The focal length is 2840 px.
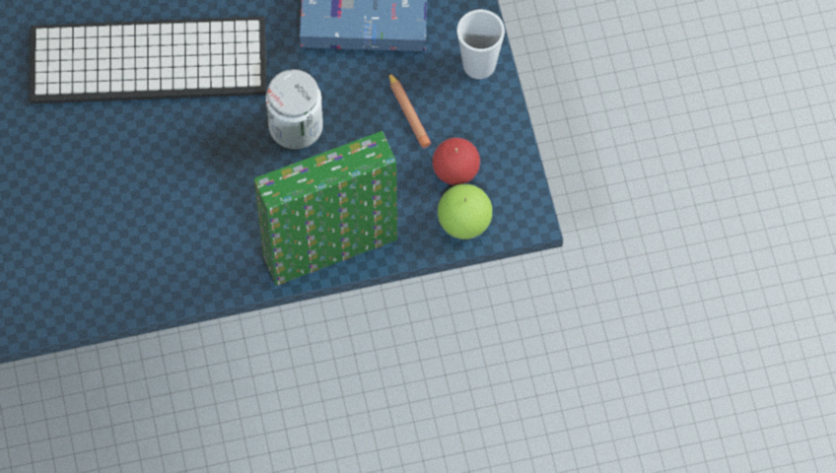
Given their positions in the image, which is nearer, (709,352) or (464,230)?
(464,230)

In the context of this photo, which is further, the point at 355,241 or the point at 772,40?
the point at 772,40

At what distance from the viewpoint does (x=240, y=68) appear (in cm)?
431.7

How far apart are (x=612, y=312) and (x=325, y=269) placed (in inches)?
30.89

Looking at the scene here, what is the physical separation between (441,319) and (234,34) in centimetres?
72.8

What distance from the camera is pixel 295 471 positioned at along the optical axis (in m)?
4.707

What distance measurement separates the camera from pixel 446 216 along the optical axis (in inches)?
164.14

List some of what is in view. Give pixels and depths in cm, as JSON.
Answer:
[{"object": "jar", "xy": [294, 109], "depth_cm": 417.8}, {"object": "box", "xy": [327, 208], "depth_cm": 402.0}]

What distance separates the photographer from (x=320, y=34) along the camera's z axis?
4.318 metres

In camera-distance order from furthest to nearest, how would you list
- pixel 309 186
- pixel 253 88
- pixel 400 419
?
pixel 400 419 → pixel 253 88 → pixel 309 186

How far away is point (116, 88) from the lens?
430.3cm

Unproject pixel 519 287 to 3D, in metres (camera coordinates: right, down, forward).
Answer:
(0.172, 0.086, 4.844)

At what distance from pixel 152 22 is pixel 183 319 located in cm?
48.9

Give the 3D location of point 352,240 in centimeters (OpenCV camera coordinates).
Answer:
(-9.6, 0.6, 415.5)

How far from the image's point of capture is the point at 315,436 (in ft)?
15.527

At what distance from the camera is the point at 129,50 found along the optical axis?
4329mm

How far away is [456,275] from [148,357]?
1.777ft

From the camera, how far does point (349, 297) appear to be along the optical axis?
4.836 metres
